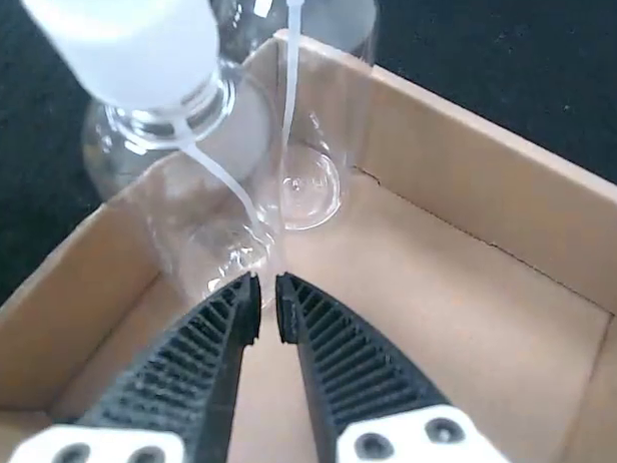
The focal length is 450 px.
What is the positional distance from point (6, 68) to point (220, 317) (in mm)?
184

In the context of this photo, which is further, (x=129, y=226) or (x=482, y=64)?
(x=482, y=64)

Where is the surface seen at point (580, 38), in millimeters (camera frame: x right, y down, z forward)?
(139, -99, 234)

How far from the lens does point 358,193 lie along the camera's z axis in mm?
195

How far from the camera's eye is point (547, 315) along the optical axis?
17.2cm

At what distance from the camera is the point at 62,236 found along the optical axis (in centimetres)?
18.0

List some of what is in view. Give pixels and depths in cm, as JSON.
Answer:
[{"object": "cardboard box", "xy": [469, 193], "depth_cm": 16.8}]

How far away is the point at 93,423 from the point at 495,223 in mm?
146

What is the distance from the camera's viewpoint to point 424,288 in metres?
0.176

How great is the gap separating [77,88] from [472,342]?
0.202 metres

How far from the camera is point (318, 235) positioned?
0.610 feet

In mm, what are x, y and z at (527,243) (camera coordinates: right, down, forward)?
(80, 4, 168)

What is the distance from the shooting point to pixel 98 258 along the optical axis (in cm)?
14.1

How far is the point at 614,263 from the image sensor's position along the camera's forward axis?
148mm

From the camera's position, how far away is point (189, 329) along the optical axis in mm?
104

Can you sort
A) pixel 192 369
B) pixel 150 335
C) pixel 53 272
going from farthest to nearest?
pixel 150 335
pixel 53 272
pixel 192 369

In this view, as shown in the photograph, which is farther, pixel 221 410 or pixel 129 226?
pixel 129 226

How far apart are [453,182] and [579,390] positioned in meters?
0.085
